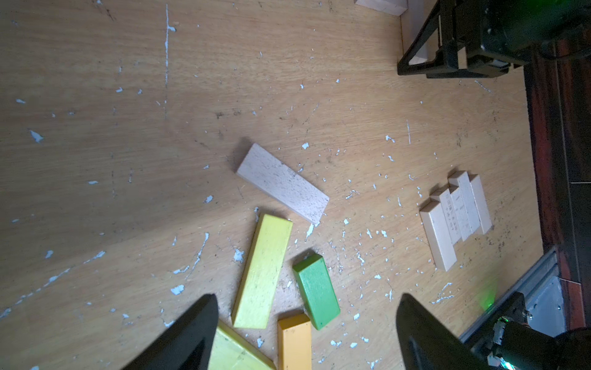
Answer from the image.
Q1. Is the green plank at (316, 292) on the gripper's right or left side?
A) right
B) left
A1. A)

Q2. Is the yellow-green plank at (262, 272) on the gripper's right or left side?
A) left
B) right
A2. A)

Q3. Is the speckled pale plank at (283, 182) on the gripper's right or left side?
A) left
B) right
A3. A)

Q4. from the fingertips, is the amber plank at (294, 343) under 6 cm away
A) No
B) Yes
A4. A)

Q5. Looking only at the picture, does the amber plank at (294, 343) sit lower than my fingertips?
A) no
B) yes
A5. B)

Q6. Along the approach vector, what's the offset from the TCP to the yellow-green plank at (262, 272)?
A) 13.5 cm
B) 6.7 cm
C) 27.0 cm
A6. B)

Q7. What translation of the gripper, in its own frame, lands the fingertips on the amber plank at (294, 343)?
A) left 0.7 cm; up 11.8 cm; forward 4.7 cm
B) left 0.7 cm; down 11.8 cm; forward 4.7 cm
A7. B)

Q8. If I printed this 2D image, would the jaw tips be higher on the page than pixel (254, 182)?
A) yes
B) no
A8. B)

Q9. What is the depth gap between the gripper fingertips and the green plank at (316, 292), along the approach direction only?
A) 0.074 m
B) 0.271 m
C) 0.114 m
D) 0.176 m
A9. A)

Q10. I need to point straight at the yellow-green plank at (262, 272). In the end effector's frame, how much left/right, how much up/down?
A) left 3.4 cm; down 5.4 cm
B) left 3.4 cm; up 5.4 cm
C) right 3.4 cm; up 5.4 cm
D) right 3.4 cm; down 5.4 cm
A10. A)

